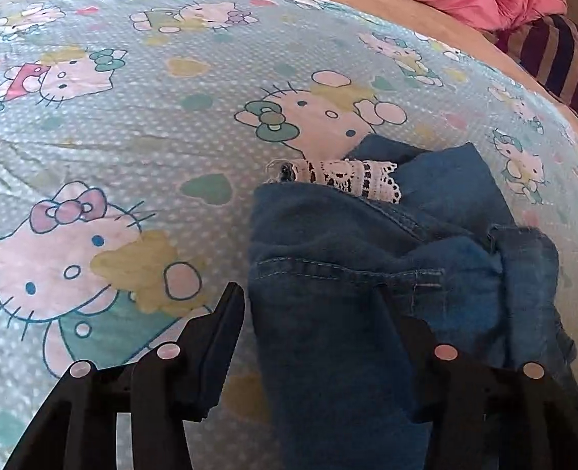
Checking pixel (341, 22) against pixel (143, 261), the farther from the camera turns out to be pixel (341, 22).
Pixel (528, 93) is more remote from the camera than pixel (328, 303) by 324mm.
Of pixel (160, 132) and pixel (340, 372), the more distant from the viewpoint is pixel (160, 132).
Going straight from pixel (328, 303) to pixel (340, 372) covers 25mm.
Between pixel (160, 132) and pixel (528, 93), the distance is 637mm.
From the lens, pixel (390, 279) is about 108mm away.
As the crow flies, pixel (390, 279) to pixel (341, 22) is 355mm.
